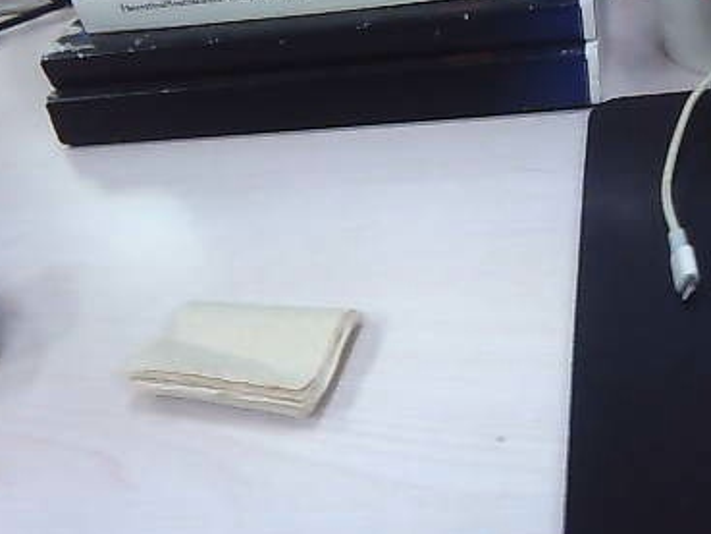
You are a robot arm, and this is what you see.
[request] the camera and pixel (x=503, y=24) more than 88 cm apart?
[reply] nope
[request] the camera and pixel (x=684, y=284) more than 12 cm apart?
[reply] yep
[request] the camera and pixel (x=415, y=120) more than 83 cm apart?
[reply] nope
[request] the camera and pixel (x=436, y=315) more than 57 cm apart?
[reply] nope
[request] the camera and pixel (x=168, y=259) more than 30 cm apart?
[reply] yep
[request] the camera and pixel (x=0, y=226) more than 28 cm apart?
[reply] yep
